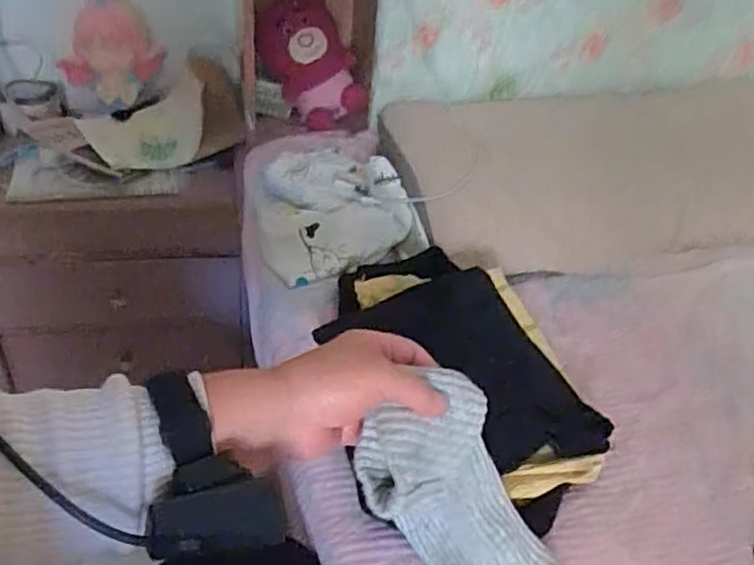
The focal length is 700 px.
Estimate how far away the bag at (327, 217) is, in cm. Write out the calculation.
Opposite edges: (256, 228), (420, 228)
True size ≈ 22.4 cm
Size in the image = 420 - 256 = 164 px
Depth = focal length * true size / size in the image = 700 * 22.4 / 164 = 95.6 cm
